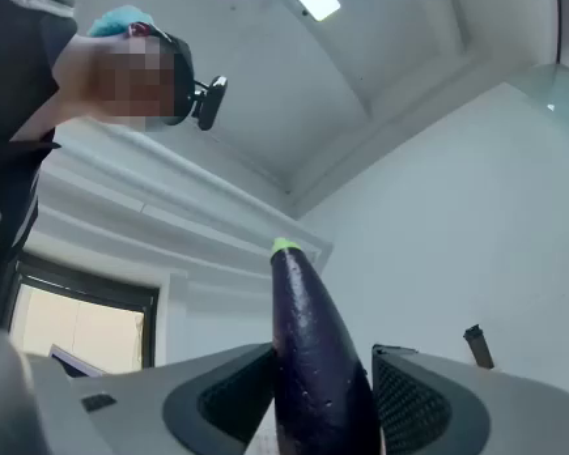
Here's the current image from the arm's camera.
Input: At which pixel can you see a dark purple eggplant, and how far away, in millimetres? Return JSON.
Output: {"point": [318, 403], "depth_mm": 74}
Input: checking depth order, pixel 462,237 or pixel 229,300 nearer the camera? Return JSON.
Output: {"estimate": "pixel 462,237"}
